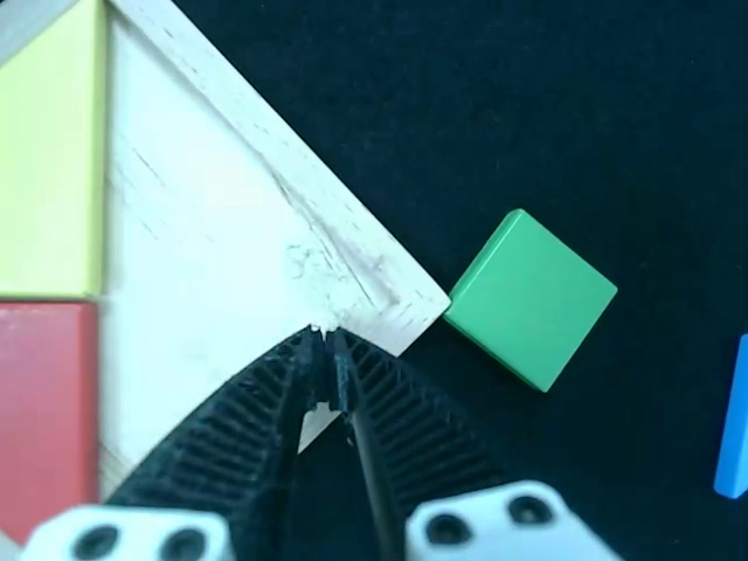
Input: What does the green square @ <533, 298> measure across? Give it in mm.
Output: 37 mm.
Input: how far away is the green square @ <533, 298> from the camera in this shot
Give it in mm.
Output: 142 mm.
